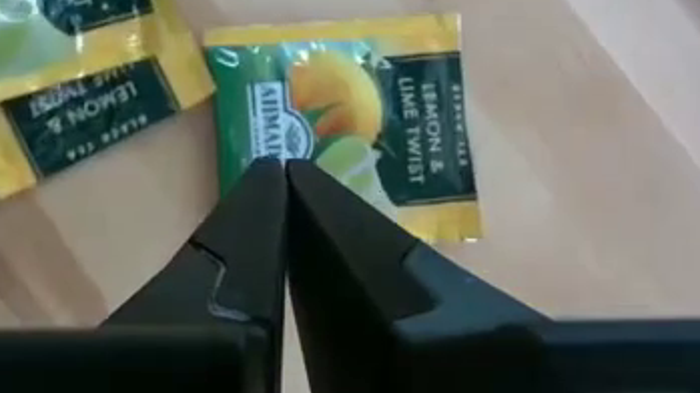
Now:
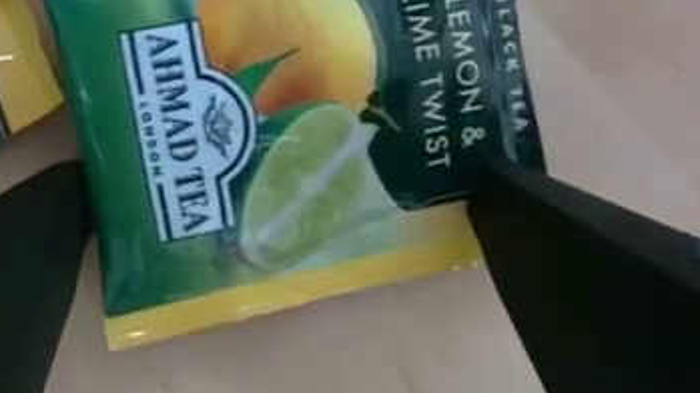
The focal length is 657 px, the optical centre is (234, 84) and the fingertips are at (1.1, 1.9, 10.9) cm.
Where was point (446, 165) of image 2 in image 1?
[420, 182]
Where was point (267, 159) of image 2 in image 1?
[318, 161]
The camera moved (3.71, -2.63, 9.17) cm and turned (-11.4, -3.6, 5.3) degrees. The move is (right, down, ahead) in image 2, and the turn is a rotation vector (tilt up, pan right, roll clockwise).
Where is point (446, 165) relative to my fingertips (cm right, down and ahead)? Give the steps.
In image 1: (420, 182)
Lens distortion: small
With the camera's turn undone = (420, 182) rotated by (11.4, 3.6, -5.3) degrees = (466, 32)
Disparity in y = 32 - 165 = -133 px
Pixels from centre = 32 - 84 = -52 px
Depth = (focal length * move down - pixels from centre * move ahead) / disparity = (657 * (-2.63) - (-52) * 9.17) / (-133) = (-1727.91 - (-476.84)) / (-133) = -1251.07 / (-133) = 9.4 cm
Right of the camera = (x - centre x) * depth / focal length = (446 - 234) * 9.4 / 657 = 3.0 cm
Down from the camera = (y - centre y) * depth / focal length = (165 - 84) * 9.4 / 657 = 1.2 cm
From the fingertips = (right, down, depth) - fingertips = (3.0, 1.2, 9.4) - (1.1, 1.9, 10.9) = (1.9, -0.7, -1.5) cm
Between the fingers? maybe
